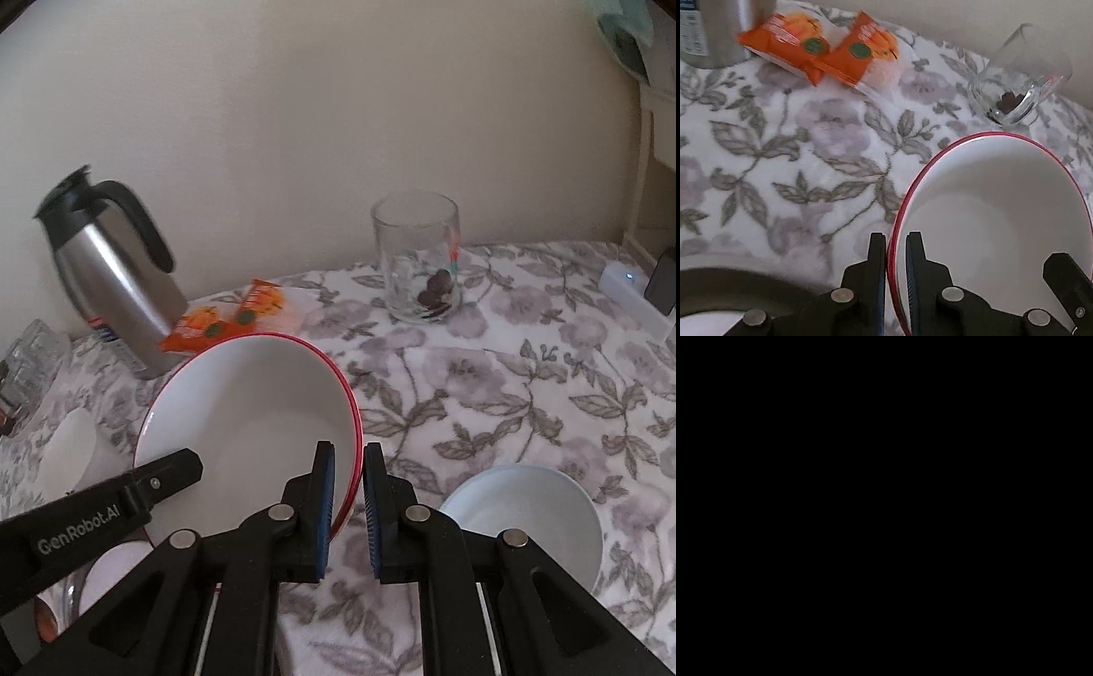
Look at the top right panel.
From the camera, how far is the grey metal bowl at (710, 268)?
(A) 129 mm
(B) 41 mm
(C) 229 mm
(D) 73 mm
A
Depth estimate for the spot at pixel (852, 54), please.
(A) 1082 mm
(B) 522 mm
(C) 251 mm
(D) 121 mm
C
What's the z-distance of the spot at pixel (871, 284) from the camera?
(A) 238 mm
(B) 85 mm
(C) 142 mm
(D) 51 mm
B
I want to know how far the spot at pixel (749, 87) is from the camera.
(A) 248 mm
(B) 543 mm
A
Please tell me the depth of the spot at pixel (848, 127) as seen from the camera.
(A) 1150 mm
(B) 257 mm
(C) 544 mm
B
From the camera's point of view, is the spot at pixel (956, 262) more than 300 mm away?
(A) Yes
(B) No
B
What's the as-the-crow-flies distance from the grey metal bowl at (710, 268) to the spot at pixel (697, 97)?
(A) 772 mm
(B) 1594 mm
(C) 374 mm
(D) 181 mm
D
